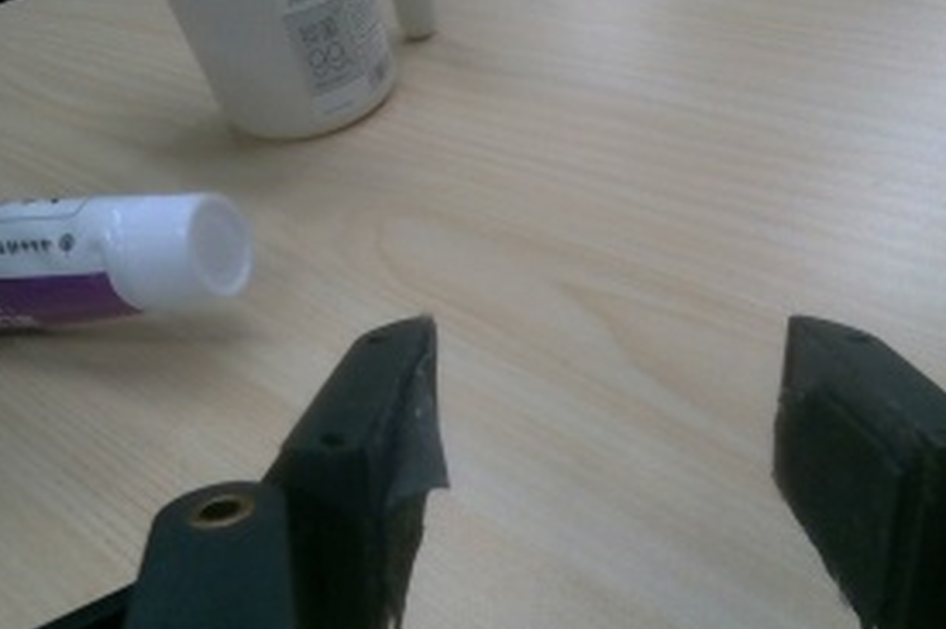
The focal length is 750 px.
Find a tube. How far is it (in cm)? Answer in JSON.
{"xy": [29, 262], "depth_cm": 19.2}
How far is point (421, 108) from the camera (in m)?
0.28
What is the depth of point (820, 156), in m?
0.23
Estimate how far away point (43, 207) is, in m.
0.19
